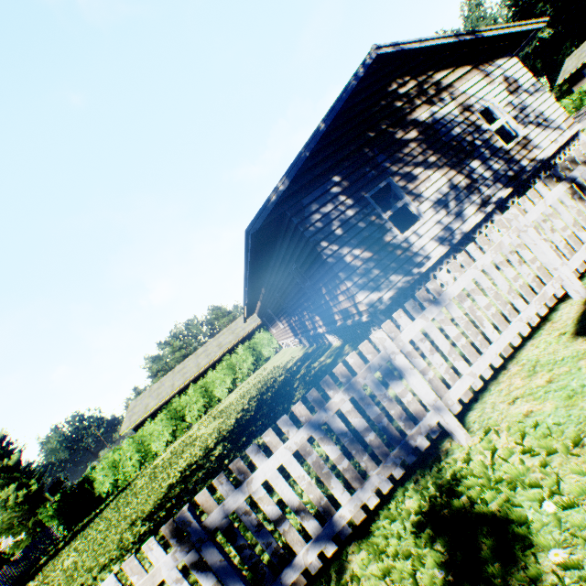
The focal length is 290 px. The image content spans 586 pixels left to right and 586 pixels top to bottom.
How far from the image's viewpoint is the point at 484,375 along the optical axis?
3320mm

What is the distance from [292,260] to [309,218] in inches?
84.8

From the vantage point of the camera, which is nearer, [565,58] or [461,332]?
[461,332]

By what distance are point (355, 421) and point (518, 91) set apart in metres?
12.6

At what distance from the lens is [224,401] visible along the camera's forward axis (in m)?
23.8

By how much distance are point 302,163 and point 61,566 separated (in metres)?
19.8

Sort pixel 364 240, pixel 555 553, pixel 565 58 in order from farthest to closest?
1. pixel 565 58
2. pixel 364 240
3. pixel 555 553

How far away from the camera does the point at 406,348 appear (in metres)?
3.23

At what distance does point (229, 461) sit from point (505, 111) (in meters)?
13.9

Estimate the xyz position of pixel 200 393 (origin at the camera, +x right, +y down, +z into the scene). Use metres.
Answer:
(-8.24, 8.89, 25.98)

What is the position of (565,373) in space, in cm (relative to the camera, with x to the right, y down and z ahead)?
(270, 79, 290)

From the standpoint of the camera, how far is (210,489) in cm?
760

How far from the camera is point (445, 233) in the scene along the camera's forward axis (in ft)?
27.0

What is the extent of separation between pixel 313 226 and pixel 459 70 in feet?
25.1

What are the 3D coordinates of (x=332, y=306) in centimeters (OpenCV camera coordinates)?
(126, 42, 930)

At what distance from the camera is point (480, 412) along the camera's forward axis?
10.7ft

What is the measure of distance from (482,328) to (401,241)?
4.92 m

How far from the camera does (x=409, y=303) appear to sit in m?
3.35

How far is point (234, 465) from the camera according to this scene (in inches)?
108

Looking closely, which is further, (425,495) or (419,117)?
(419,117)

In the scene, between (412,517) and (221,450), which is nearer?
(412,517)

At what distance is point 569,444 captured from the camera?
91.0 inches

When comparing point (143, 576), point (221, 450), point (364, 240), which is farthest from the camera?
point (221, 450)
